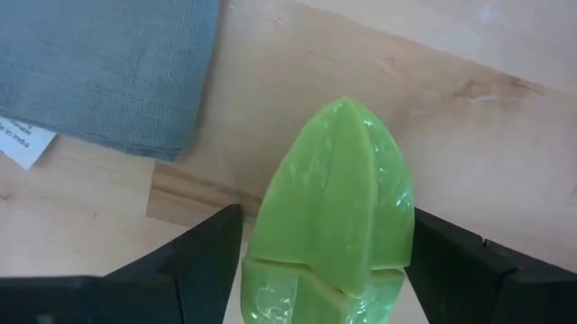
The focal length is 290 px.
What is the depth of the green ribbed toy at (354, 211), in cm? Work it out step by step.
Physical size: about 4.3 cm
Edges: (259, 211), (413, 211)
Apparent size = 413 - 259 = 154 px
Distance from the camera = focal length * physical size / apparent size = 290 * 4.3 / 154 = 8.1 cm
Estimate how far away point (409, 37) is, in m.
0.095
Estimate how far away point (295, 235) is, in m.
0.078
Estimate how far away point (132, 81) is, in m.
0.081
